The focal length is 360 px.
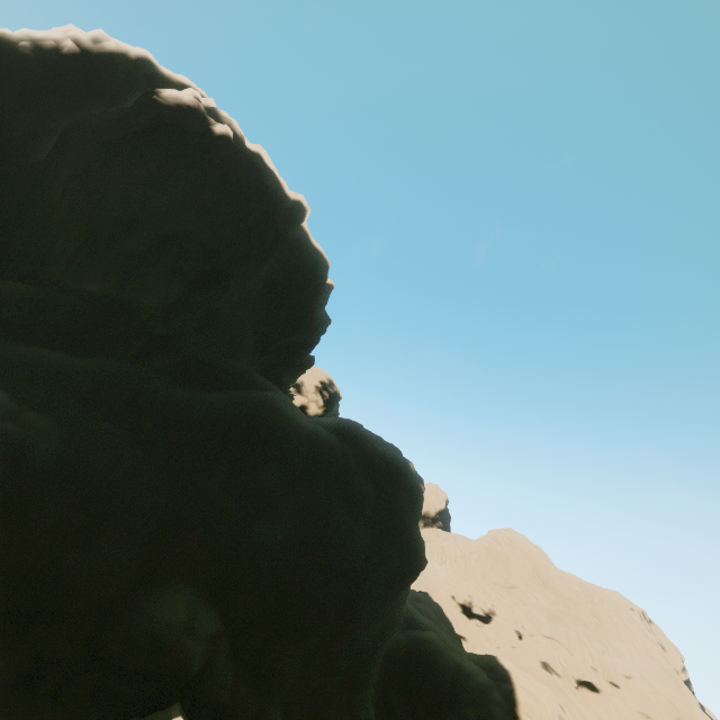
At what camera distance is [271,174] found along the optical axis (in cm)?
3150

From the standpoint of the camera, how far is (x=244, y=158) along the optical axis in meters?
28.3

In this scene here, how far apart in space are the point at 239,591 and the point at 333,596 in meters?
5.29

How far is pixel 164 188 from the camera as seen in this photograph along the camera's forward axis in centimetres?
2380

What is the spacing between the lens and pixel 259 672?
17.4 m

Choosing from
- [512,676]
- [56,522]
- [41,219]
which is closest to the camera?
[56,522]

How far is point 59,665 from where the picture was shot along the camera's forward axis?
13.4m

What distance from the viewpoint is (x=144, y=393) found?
22.7m

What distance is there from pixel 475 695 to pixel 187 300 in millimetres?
36235

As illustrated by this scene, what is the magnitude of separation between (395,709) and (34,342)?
3381 cm

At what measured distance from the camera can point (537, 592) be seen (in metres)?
66.1

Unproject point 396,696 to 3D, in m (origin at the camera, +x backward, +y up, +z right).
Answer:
(-26.19, -24.51, 2.66)

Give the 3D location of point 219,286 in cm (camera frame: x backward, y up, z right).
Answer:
(-2764, 566, -1075)

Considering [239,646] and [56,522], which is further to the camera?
[239,646]

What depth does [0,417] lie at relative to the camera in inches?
596

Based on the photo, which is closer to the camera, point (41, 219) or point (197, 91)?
point (41, 219)

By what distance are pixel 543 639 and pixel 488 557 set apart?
57.5 feet

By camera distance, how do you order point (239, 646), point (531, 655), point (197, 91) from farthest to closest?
point (531, 655), point (197, 91), point (239, 646)

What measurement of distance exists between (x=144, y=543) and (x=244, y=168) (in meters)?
26.1

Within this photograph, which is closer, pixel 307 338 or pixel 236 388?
pixel 236 388

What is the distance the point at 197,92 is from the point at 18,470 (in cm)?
2594

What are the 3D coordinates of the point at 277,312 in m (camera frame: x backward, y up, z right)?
(-36.34, 4.83, -8.35)

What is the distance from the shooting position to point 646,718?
4722 centimetres
